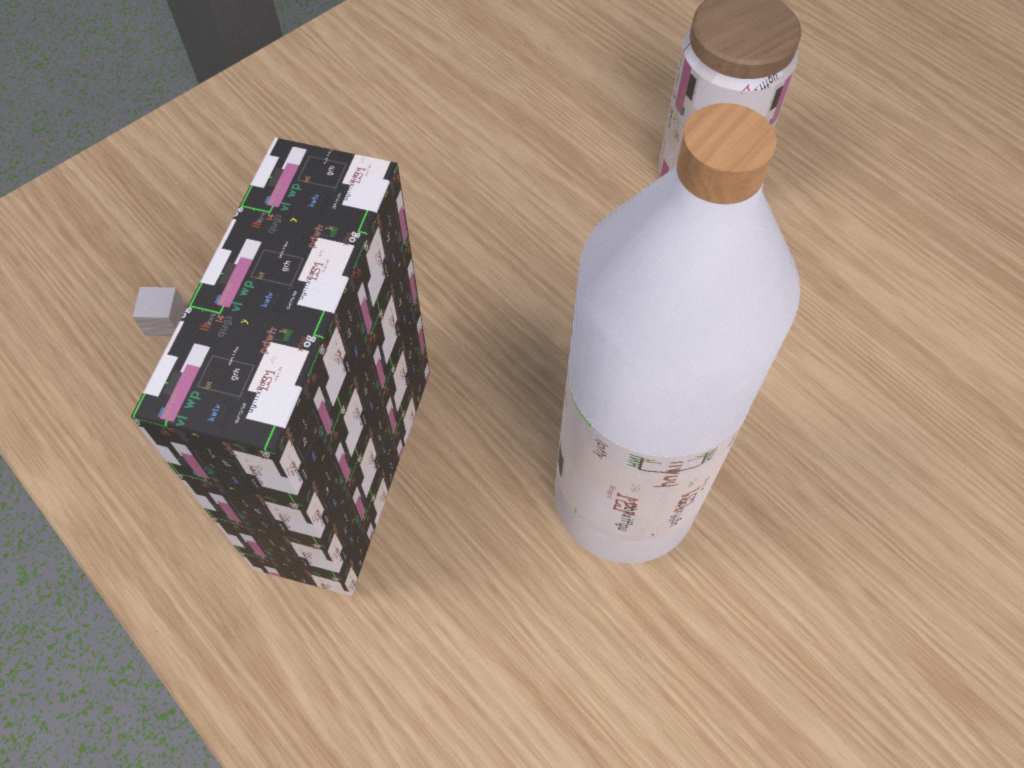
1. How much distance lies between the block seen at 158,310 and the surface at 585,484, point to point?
Approximately 316 millimeters.
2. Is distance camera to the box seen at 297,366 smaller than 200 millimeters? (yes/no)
No
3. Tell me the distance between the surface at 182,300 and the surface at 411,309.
Estimated: 199 millimeters.
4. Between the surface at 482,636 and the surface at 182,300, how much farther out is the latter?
Around 100 millimeters, I think.
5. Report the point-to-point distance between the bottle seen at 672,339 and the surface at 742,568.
Around 256 millimeters.
